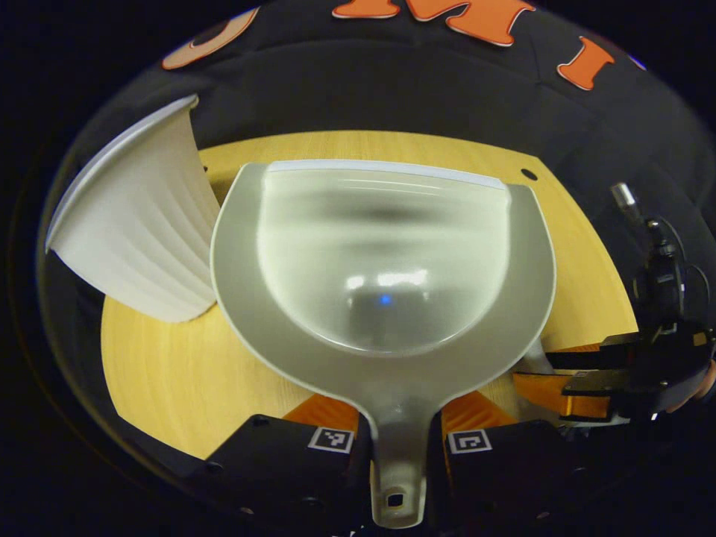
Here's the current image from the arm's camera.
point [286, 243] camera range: 16.2 cm.
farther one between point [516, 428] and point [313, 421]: Point [313, 421].
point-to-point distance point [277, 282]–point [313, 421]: 10.3 cm.
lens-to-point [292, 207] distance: 15.9 cm.
